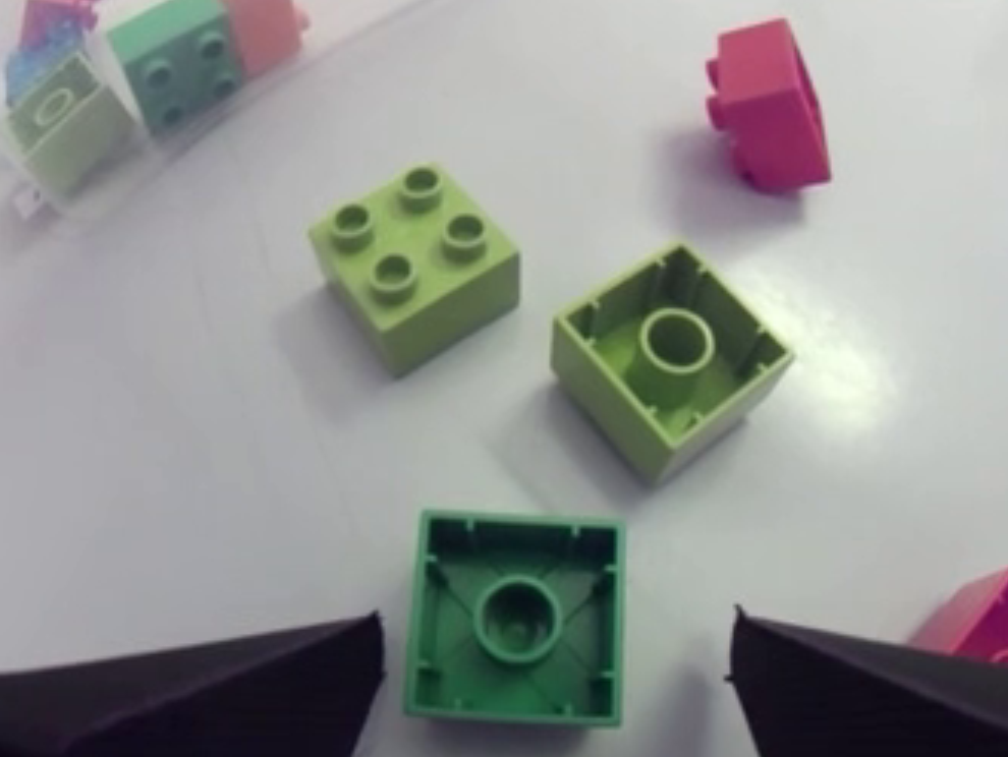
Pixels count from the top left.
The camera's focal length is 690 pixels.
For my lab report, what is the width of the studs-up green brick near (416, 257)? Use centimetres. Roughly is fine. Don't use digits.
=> three centimetres
